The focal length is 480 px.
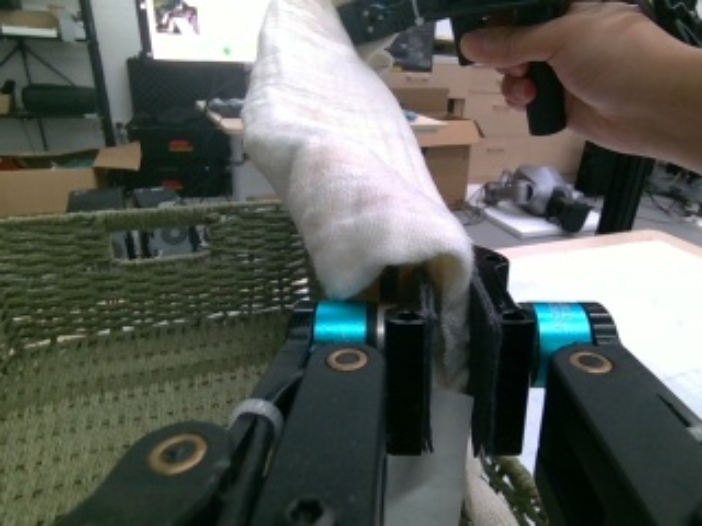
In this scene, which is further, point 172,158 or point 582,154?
point 582,154

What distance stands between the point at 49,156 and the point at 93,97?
1.283 ft

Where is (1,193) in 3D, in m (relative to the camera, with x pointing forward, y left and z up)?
(2.218, 1.535, 0.306)

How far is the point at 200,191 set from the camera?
2751mm

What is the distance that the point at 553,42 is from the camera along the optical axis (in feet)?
0.766

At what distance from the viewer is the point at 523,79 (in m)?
0.274

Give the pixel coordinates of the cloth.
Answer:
(354, 165)

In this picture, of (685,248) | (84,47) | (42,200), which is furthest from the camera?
(84,47)

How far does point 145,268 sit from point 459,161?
236.7cm

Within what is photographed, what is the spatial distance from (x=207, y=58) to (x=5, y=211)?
132.2 cm

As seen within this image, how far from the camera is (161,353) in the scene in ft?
1.391

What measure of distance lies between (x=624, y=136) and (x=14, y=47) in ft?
10.810

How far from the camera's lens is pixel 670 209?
301.5 cm

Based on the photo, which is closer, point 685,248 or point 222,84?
point 685,248

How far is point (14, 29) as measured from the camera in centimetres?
239.0

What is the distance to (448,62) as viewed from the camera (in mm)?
2683

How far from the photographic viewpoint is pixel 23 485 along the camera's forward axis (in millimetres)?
303

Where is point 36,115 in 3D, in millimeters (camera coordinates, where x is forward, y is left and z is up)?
(2538, 1591, 755)
